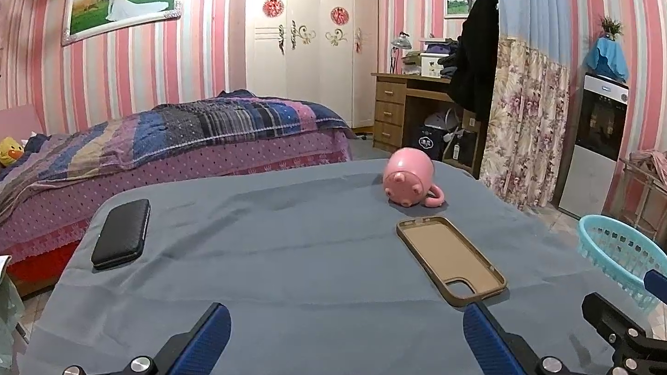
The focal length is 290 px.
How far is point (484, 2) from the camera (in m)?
1.277
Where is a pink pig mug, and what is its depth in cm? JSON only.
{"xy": [410, 170], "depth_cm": 40.1}
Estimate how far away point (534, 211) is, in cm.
160.8
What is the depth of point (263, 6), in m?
1.958
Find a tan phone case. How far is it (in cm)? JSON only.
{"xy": [449, 258], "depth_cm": 30.7}
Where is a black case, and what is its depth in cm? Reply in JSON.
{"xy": [120, 243], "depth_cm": 28.8}
